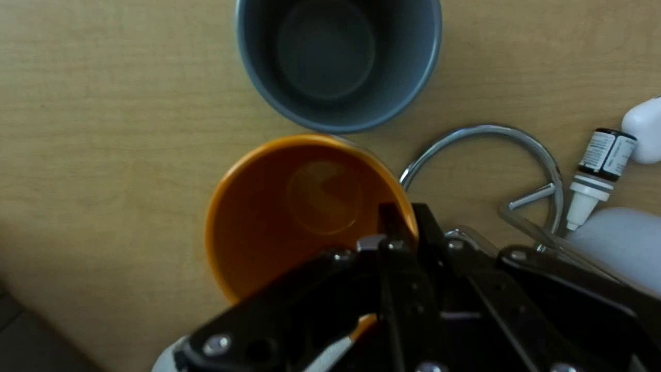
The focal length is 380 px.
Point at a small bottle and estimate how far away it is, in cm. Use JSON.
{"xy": [611, 146], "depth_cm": 26.5}
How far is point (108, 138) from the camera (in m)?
0.247
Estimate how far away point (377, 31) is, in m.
0.236
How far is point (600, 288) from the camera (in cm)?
10.3
